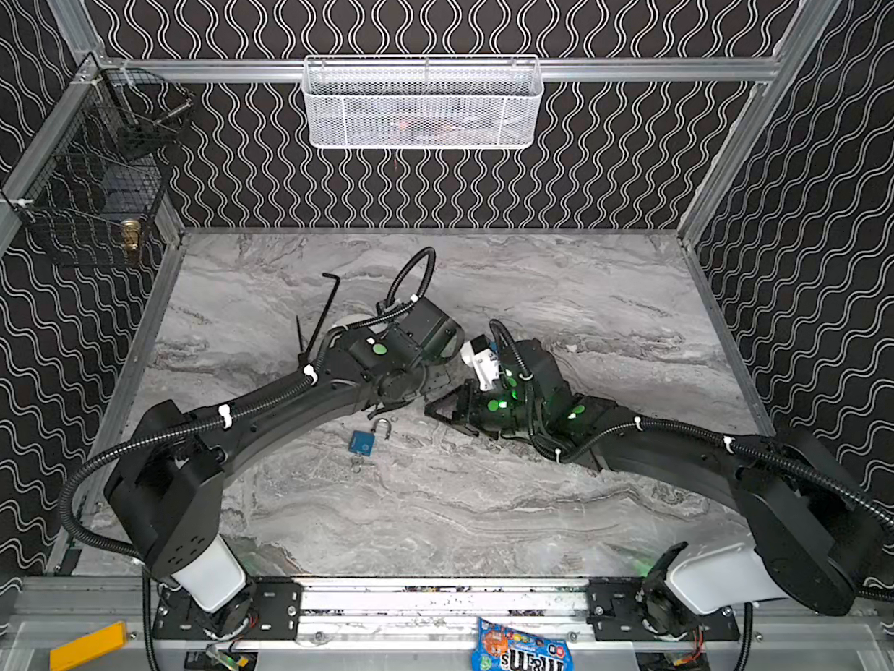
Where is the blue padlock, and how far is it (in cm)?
(360, 442), 90.8 cm
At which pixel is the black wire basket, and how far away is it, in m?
(99, 196), 0.931 m
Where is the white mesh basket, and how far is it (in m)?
(488, 109), 0.959 m
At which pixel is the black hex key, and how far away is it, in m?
(329, 301), 1.101 m
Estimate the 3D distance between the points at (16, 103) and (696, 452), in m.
0.963
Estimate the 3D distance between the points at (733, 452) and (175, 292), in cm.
101.4
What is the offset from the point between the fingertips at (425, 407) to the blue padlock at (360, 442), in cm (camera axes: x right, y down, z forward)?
-10.5, 7.7, 8.3
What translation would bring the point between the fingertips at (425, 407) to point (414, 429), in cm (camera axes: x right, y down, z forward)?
-1.5, 6.0, 10.3
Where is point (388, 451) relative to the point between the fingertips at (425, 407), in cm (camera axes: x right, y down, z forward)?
-5.9, 9.3, 8.3
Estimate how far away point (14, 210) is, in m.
0.707
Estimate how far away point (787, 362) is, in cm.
93.1
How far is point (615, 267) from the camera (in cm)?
116.6
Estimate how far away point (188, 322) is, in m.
1.069
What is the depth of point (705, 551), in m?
0.612
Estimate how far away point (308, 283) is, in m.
1.132
